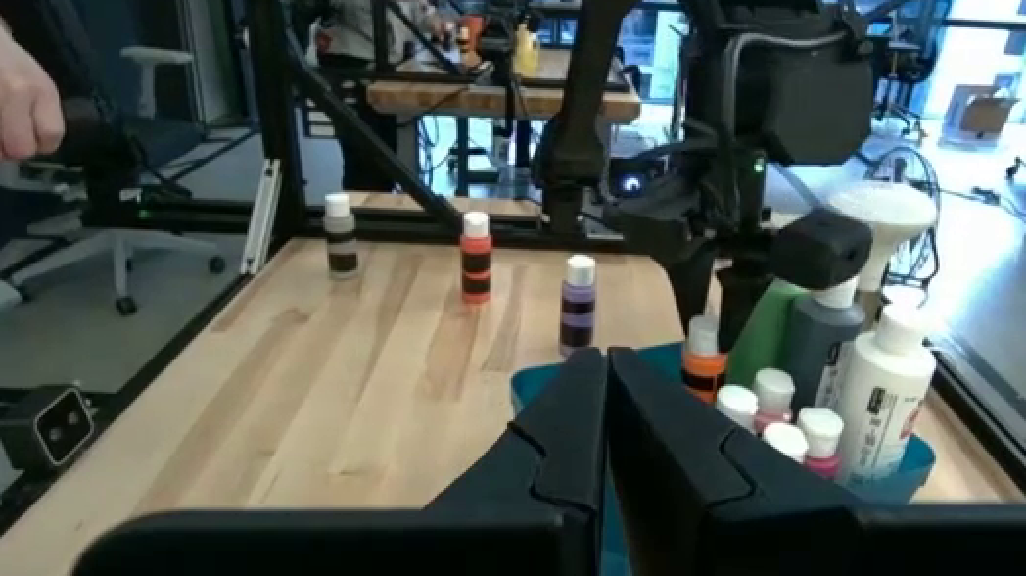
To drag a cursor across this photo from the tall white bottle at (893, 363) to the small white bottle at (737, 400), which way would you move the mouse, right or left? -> left
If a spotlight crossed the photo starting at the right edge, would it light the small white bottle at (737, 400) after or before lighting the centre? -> before
